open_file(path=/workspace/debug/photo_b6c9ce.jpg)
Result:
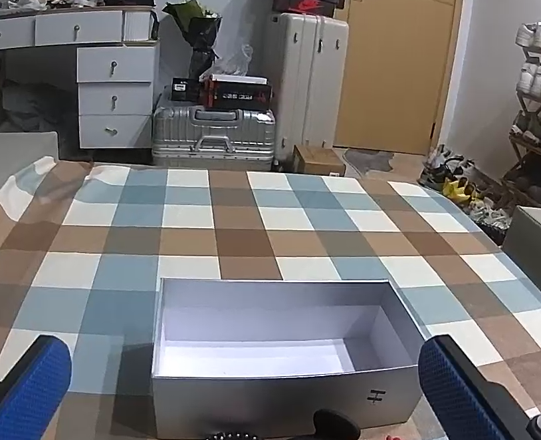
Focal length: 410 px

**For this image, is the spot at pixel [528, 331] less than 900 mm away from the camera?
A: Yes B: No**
A

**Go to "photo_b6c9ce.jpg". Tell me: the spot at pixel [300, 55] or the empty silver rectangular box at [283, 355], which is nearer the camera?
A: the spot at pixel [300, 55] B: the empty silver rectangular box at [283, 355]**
B

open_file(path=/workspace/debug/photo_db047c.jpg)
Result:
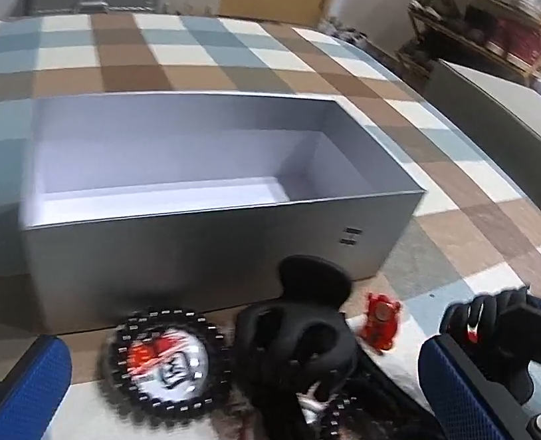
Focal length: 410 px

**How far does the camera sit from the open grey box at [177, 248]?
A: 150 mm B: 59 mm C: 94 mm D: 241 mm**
A

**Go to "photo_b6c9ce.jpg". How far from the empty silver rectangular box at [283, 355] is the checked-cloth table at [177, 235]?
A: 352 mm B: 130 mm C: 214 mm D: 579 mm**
C

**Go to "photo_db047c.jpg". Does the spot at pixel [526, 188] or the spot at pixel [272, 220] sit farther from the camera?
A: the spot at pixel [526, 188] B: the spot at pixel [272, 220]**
A

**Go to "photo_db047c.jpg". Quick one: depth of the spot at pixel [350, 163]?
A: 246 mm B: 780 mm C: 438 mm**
A

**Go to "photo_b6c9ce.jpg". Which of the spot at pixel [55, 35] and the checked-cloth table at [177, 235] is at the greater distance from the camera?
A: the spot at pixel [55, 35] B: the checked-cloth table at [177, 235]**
A

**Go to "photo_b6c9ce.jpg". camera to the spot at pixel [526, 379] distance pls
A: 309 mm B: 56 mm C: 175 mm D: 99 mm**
A

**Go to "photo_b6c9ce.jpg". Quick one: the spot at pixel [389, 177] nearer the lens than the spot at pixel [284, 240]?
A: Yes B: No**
B

